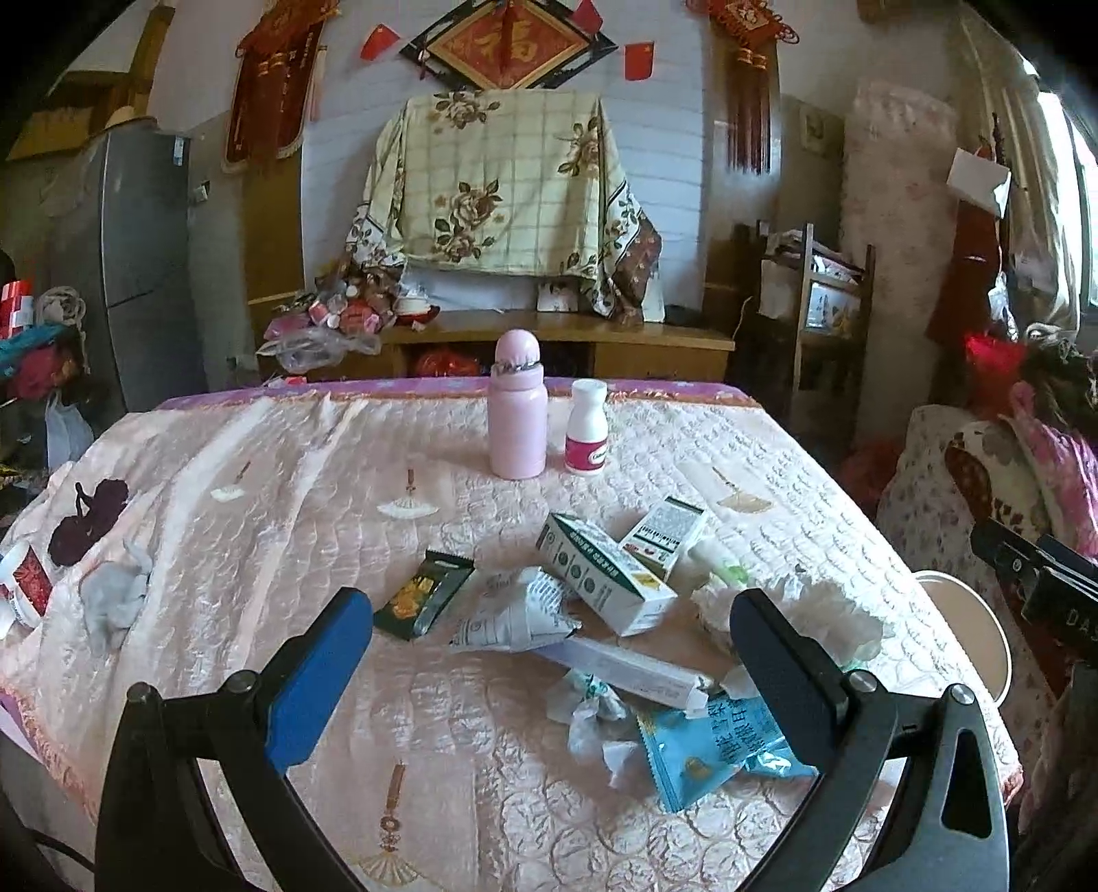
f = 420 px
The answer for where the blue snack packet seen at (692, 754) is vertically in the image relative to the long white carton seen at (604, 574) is down.
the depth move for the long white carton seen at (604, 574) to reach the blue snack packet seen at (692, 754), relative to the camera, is closer
